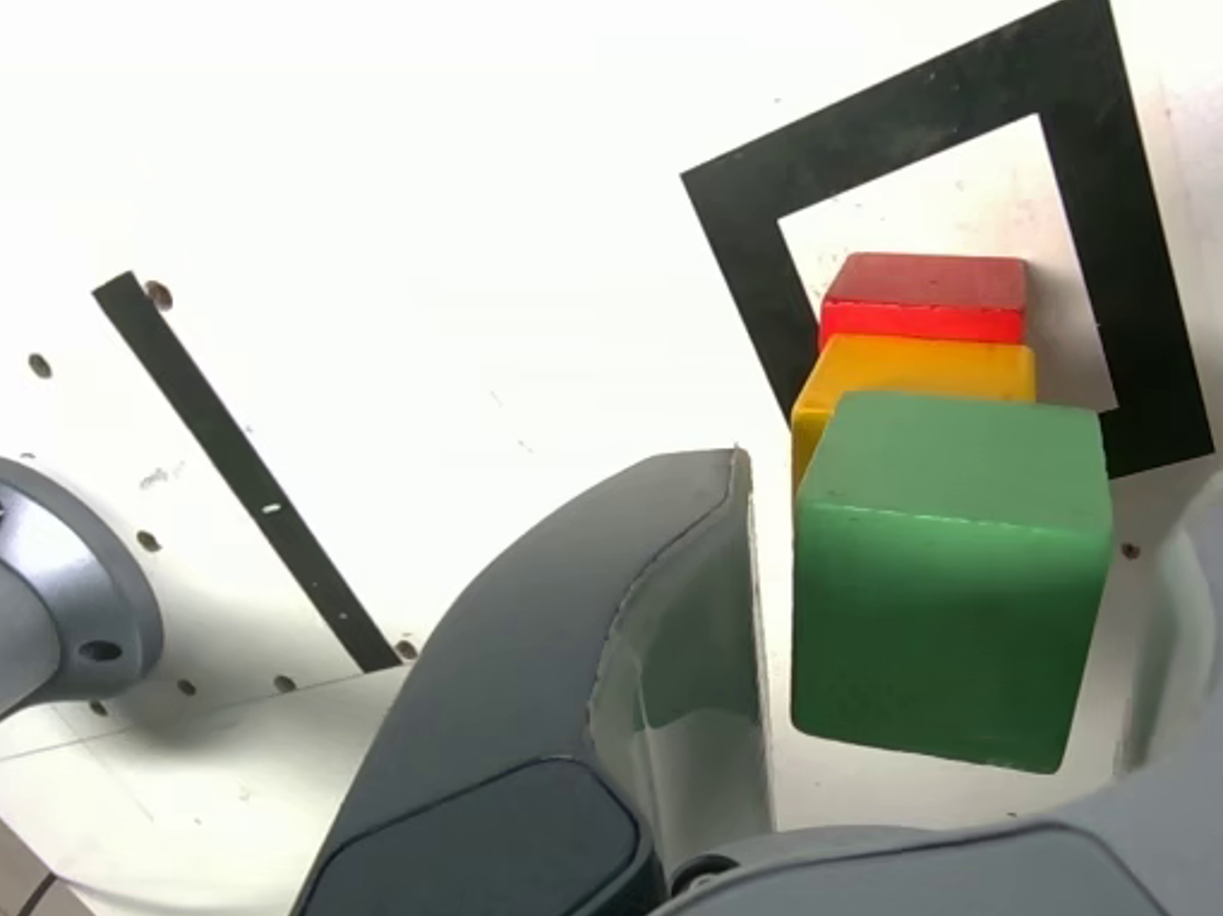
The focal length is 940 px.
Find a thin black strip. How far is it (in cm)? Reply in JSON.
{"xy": [121, 298], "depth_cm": 28.3}
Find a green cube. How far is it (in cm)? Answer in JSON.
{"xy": [953, 519], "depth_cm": 11.1}
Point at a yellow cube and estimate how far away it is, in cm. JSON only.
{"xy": [857, 363], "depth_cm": 17.5}
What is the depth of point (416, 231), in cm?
24.7
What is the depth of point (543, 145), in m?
0.227
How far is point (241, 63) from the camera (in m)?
0.236
